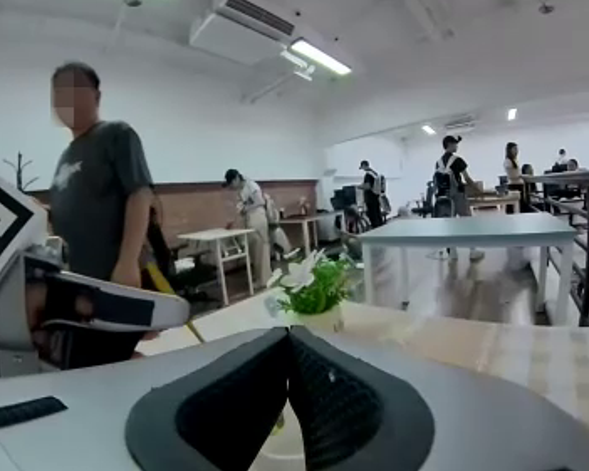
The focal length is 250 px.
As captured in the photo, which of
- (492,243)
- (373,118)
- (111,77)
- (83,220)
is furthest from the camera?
(373,118)

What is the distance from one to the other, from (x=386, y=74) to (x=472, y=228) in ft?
12.179

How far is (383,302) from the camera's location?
2315mm

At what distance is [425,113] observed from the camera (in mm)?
3644

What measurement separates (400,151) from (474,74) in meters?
2.940

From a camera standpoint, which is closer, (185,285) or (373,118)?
(185,285)

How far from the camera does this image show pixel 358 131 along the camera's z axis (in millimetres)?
4489

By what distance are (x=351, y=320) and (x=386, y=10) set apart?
3.890 meters

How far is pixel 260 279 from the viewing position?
3.144 meters

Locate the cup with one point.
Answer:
(279, 450)

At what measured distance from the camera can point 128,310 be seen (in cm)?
14.9

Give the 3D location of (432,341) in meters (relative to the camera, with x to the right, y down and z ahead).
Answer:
(0.250, 0.197, 0.423)

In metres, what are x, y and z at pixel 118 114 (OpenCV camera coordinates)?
(-2.061, -1.372, 2.365)

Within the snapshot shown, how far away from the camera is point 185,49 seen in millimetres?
2625

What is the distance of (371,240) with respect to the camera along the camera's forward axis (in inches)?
61.50

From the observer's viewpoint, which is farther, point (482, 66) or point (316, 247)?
point (316, 247)

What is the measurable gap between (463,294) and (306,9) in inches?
143.34

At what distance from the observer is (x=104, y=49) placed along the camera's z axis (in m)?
2.078
